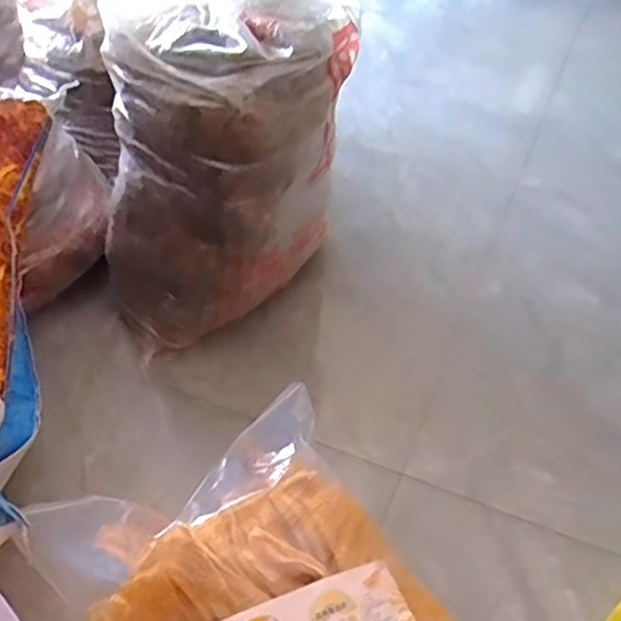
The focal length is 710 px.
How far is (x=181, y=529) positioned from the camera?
0.608m

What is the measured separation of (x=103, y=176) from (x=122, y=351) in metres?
0.310

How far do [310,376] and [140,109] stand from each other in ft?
1.432

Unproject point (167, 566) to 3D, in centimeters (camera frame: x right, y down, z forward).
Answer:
(-12.2, 21.8, 59.0)

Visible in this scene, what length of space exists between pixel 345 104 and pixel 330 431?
3.190 feet

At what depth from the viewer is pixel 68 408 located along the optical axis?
995 millimetres

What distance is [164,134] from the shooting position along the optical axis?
36.21 inches

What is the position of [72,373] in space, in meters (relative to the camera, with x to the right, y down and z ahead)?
(-0.351, 0.093, 1.029)

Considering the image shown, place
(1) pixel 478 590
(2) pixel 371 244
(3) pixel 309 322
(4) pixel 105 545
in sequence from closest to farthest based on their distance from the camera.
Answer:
(4) pixel 105 545
(1) pixel 478 590
(3) pixel 309 322
(2) pixel 371 244

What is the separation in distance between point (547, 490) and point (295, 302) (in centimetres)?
49.3

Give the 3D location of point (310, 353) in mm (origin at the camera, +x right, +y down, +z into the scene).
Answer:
(-1, 66, 1083)

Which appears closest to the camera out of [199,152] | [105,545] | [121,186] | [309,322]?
[105,545]

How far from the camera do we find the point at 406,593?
2.108 ft

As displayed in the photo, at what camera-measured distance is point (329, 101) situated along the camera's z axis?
0.966 m

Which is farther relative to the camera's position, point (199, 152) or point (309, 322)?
point (309, 322)

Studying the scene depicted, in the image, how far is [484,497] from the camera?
902 mm

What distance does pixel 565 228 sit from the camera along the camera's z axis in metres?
1.363

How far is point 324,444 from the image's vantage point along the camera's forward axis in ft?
3.060

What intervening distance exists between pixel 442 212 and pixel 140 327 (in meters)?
0.632

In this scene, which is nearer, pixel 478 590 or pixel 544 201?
pixel 478 590

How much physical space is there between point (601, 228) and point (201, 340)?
2.602 ft

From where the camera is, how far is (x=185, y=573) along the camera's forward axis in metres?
0.585

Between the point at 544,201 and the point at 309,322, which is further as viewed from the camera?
the point at 544,201
